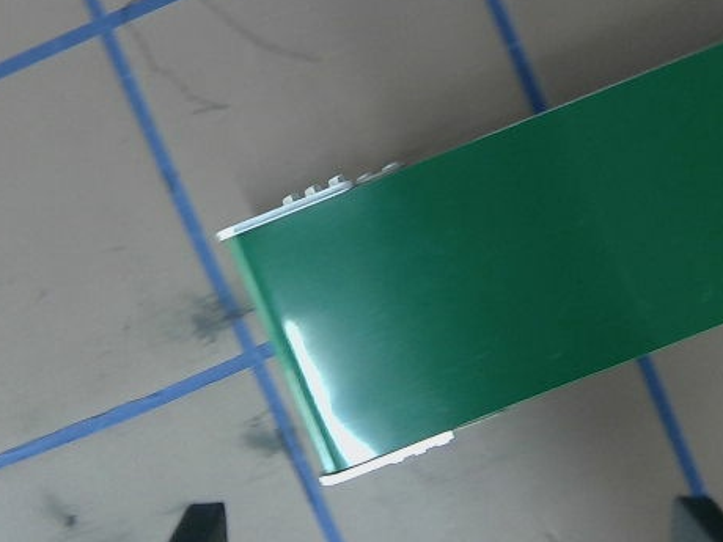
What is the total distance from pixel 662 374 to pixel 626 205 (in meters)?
0.141

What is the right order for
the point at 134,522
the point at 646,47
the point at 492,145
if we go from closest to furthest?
1. the point at 492,145
2. the point at 646,47
3. the point at 134,522

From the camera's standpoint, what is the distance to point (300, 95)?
47.8 centimetres

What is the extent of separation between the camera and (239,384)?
1.634 ft

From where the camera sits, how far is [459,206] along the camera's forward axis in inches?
16.16

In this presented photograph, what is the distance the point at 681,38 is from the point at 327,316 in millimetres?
291

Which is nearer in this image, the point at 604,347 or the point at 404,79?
the point at 604,347

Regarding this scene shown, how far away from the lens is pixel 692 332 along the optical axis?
409 millimetres

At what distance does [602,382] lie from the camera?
484 mm

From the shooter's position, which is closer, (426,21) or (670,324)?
(670,324)

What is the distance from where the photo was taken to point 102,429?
50.6cm

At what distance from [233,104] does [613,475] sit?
35.6 centimetres

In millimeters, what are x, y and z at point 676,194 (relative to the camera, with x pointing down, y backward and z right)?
(-44, -403, 178)

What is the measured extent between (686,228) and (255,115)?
10.90 inches

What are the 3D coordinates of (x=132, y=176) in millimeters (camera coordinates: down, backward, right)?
(-63, -489, -152)

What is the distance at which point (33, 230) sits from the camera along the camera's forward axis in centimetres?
49.6

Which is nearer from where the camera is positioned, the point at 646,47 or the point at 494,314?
the point at 494,314

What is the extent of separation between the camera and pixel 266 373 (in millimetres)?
496

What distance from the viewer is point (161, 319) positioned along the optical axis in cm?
49.7

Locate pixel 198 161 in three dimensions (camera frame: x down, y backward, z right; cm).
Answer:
(-7.3, -48.6, -10.8)

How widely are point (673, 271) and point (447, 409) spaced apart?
5.96 inches

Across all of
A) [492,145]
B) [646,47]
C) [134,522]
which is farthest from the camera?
[134,522]

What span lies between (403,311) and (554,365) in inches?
3.62
